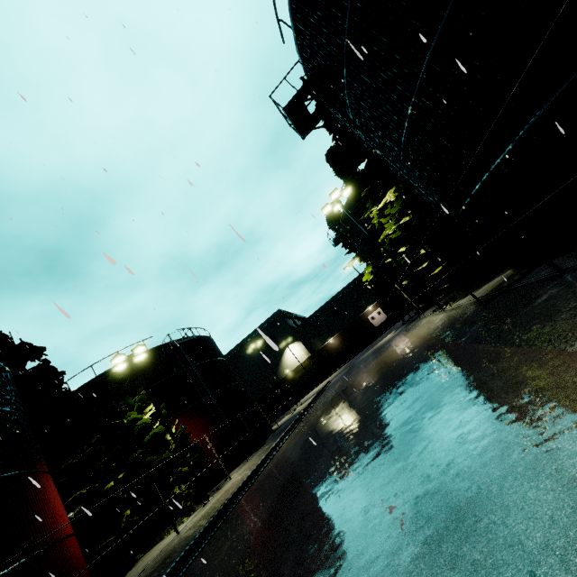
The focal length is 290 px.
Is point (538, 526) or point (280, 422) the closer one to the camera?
point (538, 526)

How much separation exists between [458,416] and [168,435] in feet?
65.0

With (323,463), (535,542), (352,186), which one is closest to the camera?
(535,542)

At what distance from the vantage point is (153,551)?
561 inches

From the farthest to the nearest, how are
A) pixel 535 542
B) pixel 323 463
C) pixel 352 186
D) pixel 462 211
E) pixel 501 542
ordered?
pixel 352 186, pixel 462 211, pixel 323 463, pixel 501 542, pixel 535 542

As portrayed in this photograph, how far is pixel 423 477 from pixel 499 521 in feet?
4.55

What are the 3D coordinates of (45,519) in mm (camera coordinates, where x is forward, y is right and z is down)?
(11867, -9994, 9512)

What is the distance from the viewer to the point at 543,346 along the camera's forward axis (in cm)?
434

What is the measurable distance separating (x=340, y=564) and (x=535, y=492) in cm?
224

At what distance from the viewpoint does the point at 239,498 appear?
10773 millimetres

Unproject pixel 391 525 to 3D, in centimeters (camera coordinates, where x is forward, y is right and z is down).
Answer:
(321, 115, 263)

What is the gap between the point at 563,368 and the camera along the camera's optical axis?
11.5 feet

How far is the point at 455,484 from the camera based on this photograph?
305 centimetres

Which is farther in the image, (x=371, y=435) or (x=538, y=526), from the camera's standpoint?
(x=371, y=435)

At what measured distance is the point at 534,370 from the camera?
13.0ft

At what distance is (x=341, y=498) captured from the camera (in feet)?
15.5

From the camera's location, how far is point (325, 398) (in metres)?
22.4

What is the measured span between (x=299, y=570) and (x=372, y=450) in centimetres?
246

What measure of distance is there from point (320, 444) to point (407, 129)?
10890mm

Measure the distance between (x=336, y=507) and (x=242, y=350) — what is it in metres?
55.0

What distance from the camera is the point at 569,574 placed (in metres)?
1.67

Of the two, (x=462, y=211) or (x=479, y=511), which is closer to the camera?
(x=479, y=511)

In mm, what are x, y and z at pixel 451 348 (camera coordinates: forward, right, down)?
(8266, 4662, 1718)
